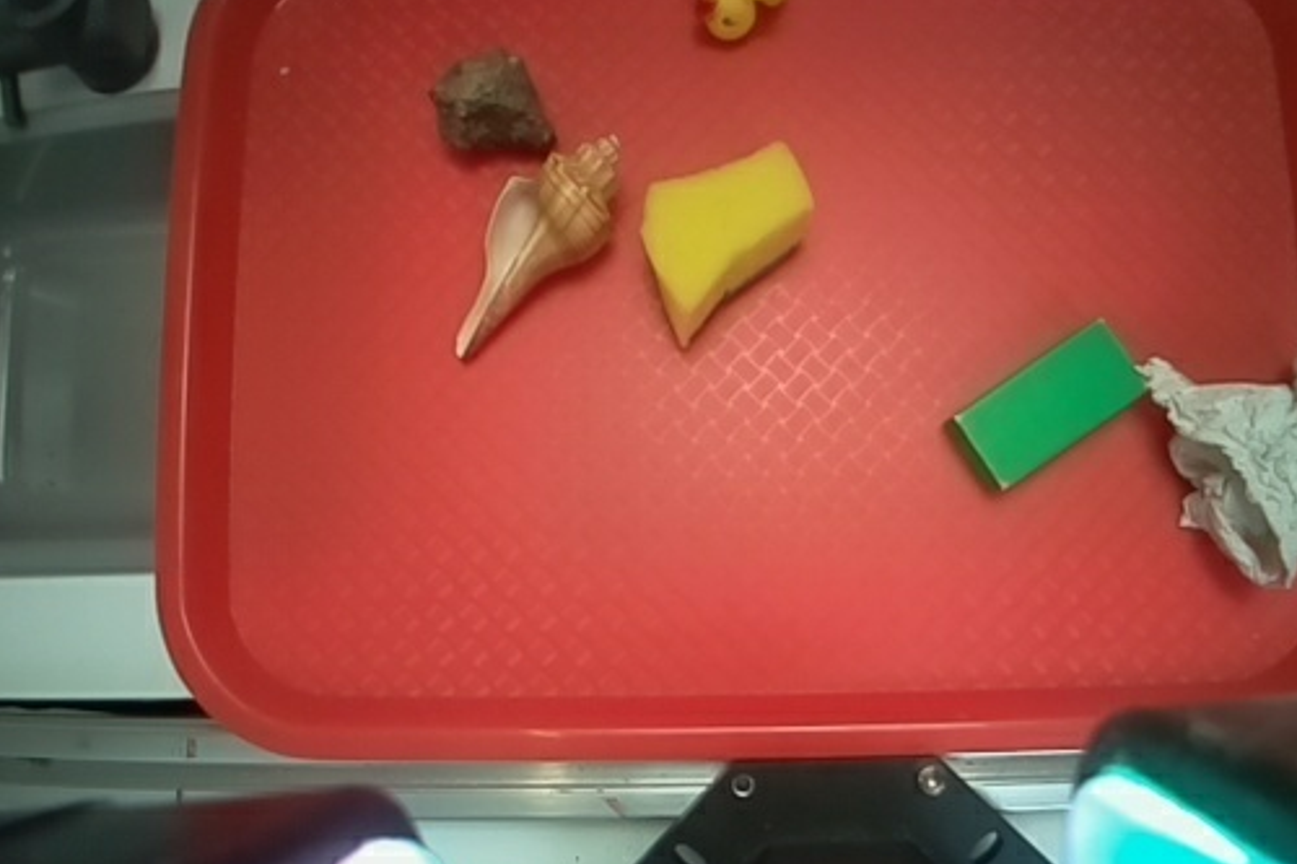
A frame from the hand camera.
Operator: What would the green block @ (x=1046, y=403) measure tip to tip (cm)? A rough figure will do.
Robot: around 7 cm
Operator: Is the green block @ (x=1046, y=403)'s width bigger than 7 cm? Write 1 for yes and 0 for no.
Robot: 0
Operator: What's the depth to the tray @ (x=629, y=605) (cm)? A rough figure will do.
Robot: Depth: 29 cm.
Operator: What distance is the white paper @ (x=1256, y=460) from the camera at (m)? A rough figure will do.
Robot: 0.28 m, roughly.
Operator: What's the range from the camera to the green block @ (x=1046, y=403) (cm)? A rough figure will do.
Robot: Looks like 29 cm.
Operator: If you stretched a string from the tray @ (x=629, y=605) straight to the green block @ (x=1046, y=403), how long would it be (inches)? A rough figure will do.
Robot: Just about 6 in.
